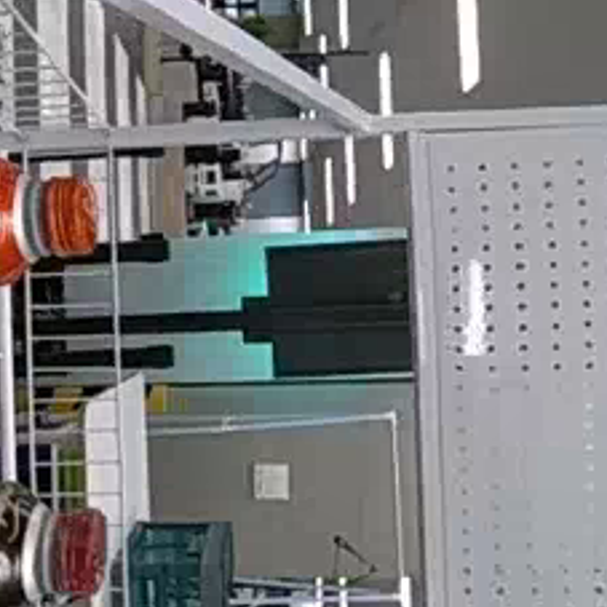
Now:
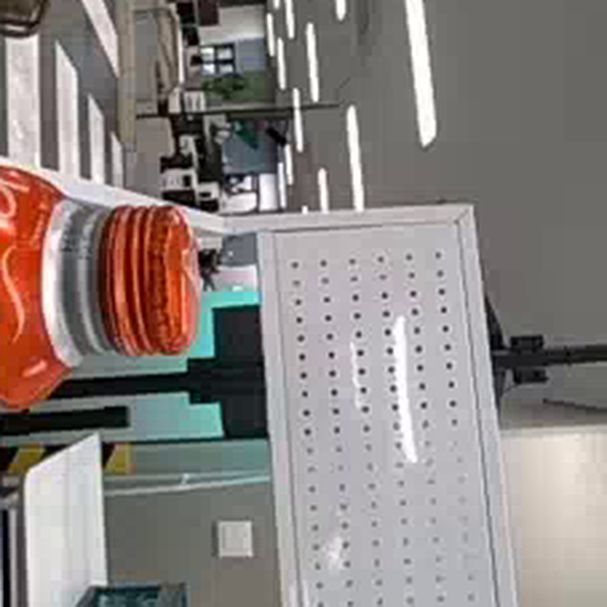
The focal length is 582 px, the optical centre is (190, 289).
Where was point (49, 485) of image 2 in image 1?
[102, 416]
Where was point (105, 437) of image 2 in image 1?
[148, 377]
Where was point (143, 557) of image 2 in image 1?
[181, 496]
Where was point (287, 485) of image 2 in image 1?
[435, 404]
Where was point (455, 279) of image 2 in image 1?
out of view
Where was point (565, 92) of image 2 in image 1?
out of view
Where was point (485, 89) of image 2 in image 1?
[537, 31]
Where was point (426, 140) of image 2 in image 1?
[468, 86]
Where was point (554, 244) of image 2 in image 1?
hidden
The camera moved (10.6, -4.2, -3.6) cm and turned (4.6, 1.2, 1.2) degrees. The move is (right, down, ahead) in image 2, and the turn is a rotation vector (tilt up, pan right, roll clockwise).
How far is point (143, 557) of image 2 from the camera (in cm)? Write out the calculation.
Match in image 1: (181, 496)
Lens distortion: small
Corrected for the turn = (181, 496) rotated by (-4.6, -1.2, -1.2) degrees = (173, 551)
Shift in x = 173 - 143 = 30 px
Pixels from centre = 173 - 190 = -17 px
Depth = (focal length × move right - pixels from centre × move ahead) / shift = (582 × 10.6 - (-17) × (-3.6)) / 30 = (6169.2 - 61.2) / 30 = 6108 / 30 = 203.6 cm
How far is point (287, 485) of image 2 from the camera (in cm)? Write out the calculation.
Match in image 1: (435, 404)
Lens distortion: small
Corrected for the turn = (435, 404) rotated by (-4.6, -1.2, -1.2) degrees = (428, 447)
Shift in x = 428 - 287 = 141 px
Pixels from centre = 428 - 190 = 238 px
Depth = (focal length × move right - pixels from centre × move ahead) / shift = (582 × 10.6 - 238 × (-3.6)) / 141 = (6169.2 - (-856.8)) / 141 = 7026 / 141 = 49.8 cm
